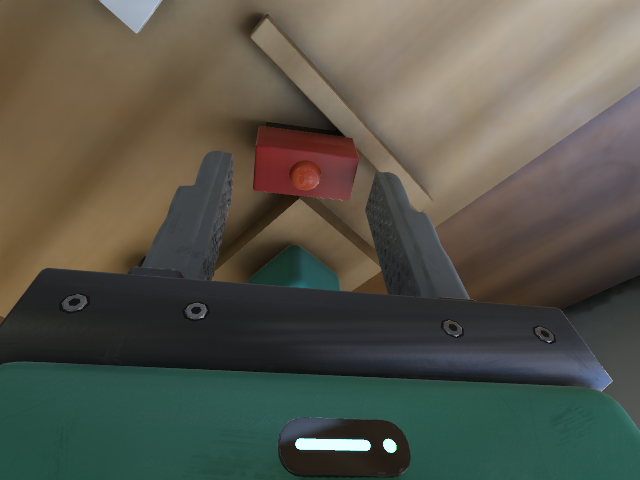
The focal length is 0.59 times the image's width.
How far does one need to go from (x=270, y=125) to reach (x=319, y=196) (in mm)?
42

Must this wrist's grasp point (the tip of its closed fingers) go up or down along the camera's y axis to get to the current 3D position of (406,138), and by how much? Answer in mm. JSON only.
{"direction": "up", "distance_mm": 27}

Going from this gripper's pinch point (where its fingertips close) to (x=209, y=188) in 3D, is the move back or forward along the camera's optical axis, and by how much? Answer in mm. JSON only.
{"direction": "back", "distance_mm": 36}

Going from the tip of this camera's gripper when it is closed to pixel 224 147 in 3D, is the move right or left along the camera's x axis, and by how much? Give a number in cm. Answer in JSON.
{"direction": "left", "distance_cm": 4.1}

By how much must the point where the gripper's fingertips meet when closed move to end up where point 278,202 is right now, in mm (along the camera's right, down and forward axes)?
(-16, 3, 49)

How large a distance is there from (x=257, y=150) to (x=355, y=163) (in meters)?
0.042

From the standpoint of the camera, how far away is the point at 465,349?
0.244 ft

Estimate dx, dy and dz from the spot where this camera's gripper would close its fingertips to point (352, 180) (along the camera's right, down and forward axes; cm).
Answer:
(2.2, -0.2, 0.7)

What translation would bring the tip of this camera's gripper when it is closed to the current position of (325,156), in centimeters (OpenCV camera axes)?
(1.0, -1.1, -0.1)

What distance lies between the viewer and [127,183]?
201 millimetres

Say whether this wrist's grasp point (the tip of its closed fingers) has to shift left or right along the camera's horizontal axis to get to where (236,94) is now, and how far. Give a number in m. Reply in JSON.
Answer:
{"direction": "left", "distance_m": 0.031}

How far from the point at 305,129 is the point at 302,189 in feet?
0.115

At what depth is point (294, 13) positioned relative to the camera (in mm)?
159

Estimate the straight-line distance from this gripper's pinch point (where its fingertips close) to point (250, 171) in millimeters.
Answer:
50

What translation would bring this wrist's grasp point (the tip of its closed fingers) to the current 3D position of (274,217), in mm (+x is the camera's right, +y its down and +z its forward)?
(-17, 12, 41)

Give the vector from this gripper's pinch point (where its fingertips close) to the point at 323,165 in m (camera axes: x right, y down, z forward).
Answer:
(0.009, -0.008, 0.001)

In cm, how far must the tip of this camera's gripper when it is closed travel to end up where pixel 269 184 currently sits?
1.6

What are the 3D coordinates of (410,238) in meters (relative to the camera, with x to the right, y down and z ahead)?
(0.029, 0.000, 0.125)

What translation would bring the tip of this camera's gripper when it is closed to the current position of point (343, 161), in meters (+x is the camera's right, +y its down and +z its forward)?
(0.017, -0.009, 0.001)

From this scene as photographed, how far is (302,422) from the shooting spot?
0.185ft
